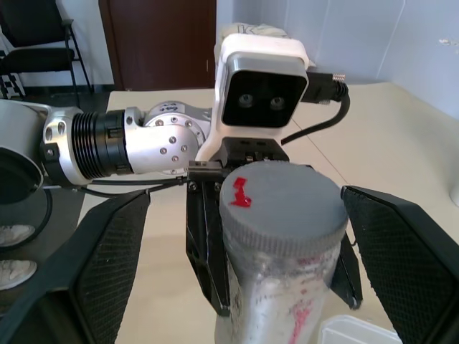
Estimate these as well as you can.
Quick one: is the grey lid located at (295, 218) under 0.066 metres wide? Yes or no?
Yes
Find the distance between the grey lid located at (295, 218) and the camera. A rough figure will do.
I'd say 0.09 metres.
